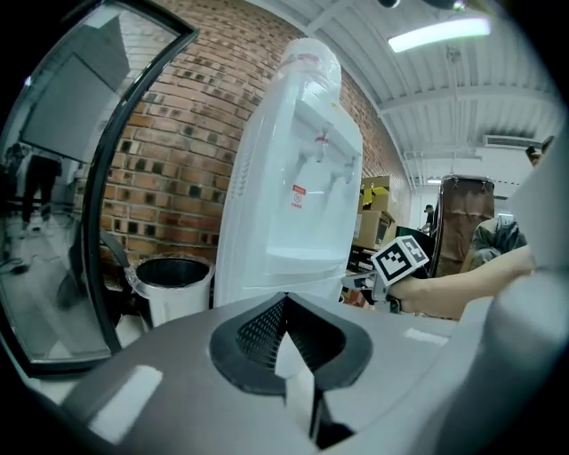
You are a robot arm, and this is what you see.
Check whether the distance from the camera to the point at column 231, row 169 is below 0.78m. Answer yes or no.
Yes

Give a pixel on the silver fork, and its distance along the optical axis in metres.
No silver fork in view, so I can't say.

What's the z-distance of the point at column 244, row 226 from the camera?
I'd estimate 0.217m.

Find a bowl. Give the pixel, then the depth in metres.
I can't find the bowl in this picture.

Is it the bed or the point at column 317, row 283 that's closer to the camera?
This image doesn't seem to have a bed in it.

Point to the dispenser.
column 293, row 178

